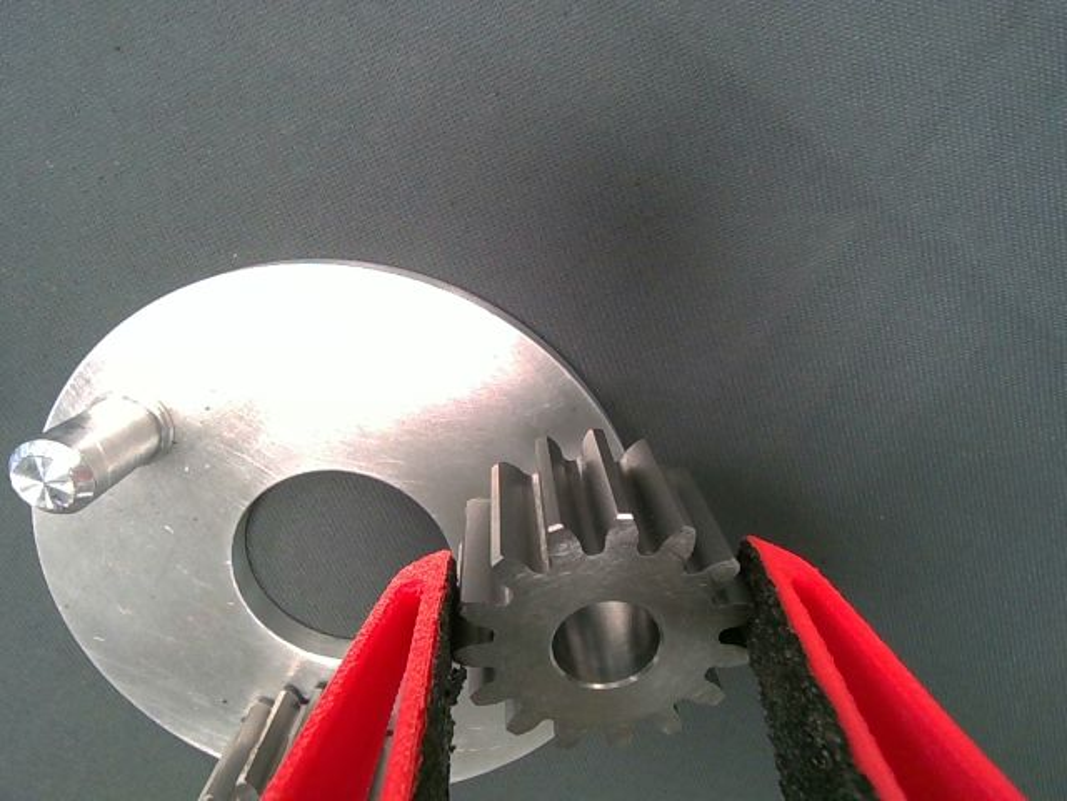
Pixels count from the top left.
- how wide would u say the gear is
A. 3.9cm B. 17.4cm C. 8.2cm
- A
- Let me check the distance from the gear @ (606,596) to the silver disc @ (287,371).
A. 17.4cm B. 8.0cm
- B
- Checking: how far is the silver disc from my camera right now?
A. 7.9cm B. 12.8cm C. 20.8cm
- B
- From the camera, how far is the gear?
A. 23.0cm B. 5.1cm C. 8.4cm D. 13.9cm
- C
